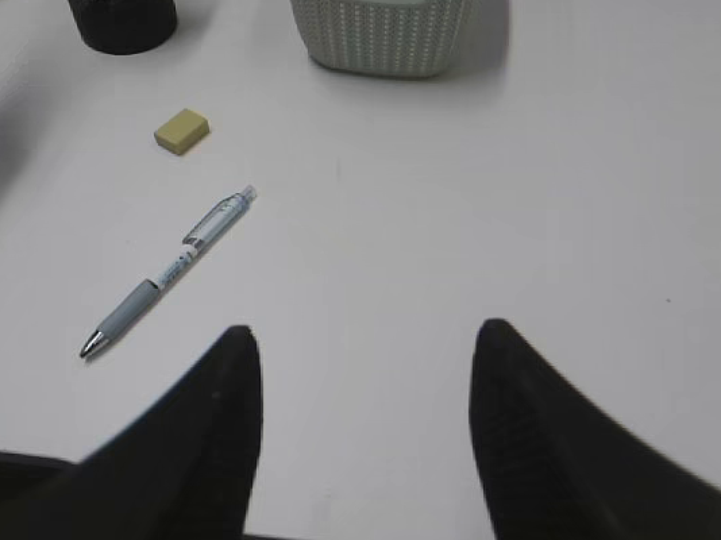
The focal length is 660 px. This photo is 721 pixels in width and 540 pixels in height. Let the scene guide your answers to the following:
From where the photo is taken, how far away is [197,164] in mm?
454

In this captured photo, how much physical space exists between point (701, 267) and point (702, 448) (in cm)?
11.9

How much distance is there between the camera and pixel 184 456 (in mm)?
80

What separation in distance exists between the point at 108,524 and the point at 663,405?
0.352 m

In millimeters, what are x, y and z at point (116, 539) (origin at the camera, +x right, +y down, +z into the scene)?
(-23, 25, 64)

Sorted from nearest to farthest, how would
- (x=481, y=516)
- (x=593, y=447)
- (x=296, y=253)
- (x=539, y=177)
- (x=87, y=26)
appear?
1. (x=593, y=447)
2. (x=481, y=516)
3. (x=296, y=253)
4. (x=539, y=177)
5. (x=87, y=26)

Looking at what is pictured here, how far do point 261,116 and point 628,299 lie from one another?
281 mm

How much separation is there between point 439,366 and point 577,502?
0.303m

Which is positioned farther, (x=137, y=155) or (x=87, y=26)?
(x=87, y=26)

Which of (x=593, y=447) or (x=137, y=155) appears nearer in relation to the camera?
(x=593, y=447)

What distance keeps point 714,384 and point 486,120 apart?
233mm

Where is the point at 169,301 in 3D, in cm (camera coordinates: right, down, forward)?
(-11.1, 1.8, 39.2)

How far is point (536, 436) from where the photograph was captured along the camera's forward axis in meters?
0.085

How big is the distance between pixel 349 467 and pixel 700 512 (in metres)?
0.286

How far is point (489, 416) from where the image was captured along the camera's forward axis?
0.109 m

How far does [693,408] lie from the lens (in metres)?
0.359

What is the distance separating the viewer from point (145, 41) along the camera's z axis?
0.519m

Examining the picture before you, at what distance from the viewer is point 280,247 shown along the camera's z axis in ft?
1.362

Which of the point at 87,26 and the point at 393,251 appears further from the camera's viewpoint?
the point at 87,26

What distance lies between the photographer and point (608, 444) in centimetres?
8.0

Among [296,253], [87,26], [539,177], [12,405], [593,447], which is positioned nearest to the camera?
[593,447]

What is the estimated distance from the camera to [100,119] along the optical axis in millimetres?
478

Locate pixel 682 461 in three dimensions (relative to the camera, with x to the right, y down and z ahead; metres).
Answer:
(0.165, 0.098, 0.343)
